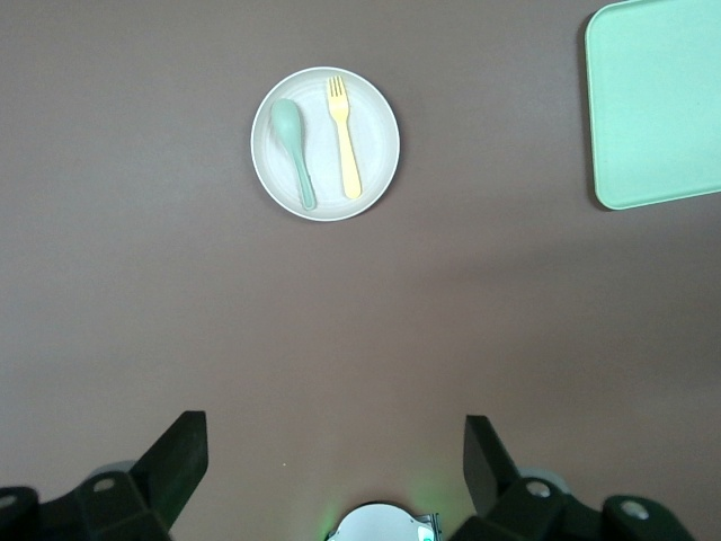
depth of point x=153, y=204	61.5 cm
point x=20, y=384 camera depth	67.1 cm
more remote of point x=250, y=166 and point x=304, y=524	point x=304, y=524
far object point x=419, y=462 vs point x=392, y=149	point x=419, y=462
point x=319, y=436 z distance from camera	69.2 cm
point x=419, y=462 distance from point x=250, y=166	52.6 cm
